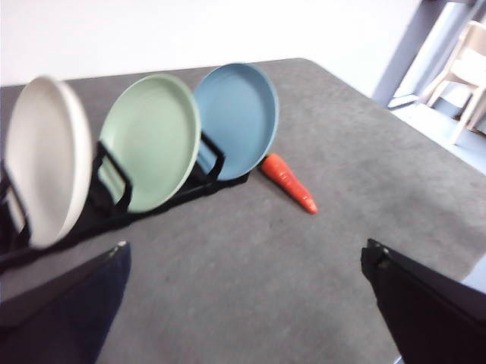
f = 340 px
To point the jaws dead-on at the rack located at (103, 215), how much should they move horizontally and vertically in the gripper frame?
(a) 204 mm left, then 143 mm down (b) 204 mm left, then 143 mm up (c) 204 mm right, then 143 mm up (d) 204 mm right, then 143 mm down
a
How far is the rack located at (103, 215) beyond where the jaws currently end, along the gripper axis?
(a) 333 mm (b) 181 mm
a
